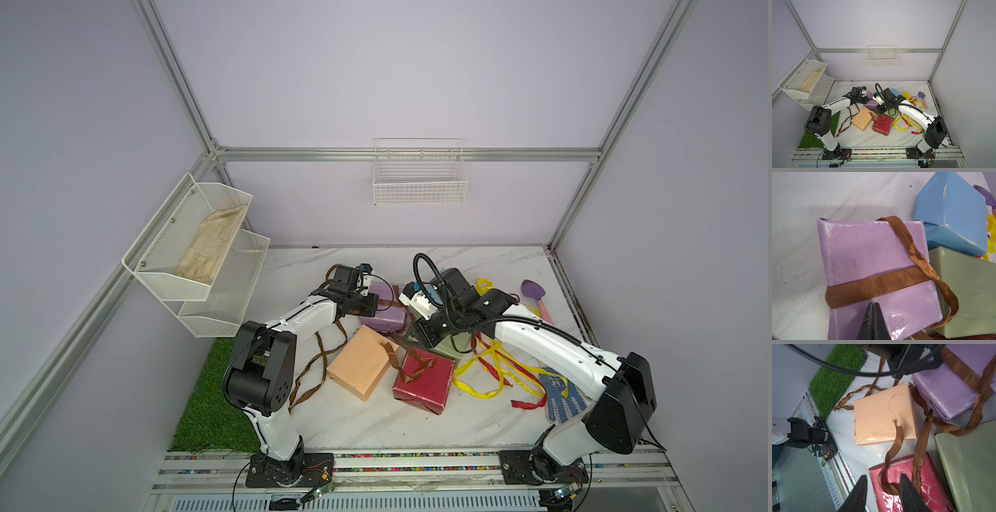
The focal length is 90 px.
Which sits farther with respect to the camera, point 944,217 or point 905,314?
point 944,217

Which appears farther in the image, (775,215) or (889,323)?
(775,215)

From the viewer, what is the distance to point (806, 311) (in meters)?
0.133

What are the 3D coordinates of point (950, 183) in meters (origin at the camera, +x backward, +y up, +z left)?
(-0.189, 0.127, -0.124)

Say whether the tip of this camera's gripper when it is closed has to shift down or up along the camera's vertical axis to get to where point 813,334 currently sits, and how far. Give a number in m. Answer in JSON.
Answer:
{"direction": "down", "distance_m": 0.061}

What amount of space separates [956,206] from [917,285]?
0.164m

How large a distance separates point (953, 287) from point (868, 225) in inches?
6.65

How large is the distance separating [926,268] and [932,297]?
0.117ft

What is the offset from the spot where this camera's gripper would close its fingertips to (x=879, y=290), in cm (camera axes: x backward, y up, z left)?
(-0.5, 1.5, -0.4)

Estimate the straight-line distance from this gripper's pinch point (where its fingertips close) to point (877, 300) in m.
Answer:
0.007

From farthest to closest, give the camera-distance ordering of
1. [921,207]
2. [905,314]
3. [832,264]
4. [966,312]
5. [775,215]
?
[921,207]
[966,312]
[775,215]
[905,314]
[832,264]

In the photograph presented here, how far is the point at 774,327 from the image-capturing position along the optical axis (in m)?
0.115

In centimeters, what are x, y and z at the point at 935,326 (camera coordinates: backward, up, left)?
(-13.1, -8.6, -6.5)

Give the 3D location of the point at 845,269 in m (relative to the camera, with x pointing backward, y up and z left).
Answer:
(-0.092, -0.013, 0.039)

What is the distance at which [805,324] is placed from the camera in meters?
0.130

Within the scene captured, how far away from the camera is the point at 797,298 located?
0.130 metres

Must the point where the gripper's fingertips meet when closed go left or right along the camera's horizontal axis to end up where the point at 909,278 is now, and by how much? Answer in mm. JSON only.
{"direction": "right", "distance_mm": 40}

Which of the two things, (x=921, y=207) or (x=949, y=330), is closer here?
(x=949, y=330)

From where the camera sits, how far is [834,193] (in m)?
0.175

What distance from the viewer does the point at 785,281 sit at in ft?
0.415

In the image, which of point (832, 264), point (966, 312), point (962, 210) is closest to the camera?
point (832, 264)

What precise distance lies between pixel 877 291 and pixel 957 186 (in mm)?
240

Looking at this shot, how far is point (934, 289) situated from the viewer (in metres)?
0.133

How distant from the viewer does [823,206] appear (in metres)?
0.163

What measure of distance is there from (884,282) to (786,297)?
0.146m

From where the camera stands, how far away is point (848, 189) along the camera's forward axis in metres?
0.188

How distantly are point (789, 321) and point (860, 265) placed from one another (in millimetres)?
136
